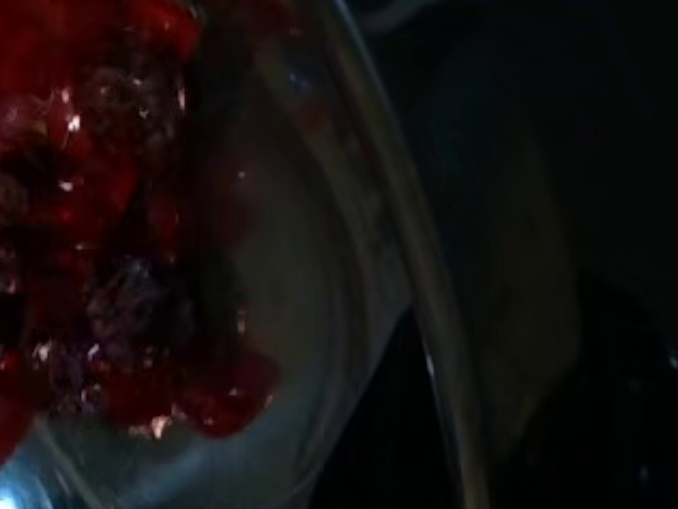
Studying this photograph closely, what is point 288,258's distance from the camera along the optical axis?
146mm

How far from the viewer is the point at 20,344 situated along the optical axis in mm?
164

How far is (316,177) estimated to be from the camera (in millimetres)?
138

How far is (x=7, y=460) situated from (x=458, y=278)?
0.450ft

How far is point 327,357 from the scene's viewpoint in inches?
5.79

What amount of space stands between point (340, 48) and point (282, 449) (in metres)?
0.106

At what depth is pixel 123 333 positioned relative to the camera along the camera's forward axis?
0.153 metres

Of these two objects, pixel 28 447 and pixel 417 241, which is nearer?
pixel 417 241

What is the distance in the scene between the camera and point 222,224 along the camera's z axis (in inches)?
5.90

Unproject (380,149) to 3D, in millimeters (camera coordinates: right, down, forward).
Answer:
(3, -8, 64)

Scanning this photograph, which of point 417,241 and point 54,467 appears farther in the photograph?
point 54,467

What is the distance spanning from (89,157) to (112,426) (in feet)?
0.165

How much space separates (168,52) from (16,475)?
88mm

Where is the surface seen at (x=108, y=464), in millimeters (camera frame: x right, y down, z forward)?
(-42, 39, 171)

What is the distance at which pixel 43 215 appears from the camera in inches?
6.07

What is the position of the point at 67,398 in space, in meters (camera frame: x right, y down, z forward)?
(-0.047, 0.025, 0.165)

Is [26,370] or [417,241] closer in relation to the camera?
[417,241]

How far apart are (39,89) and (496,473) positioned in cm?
11.0

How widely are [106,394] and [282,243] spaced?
1.65 inches

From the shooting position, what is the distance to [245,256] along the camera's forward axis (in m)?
0.150

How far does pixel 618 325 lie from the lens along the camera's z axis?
7.0 centimetres
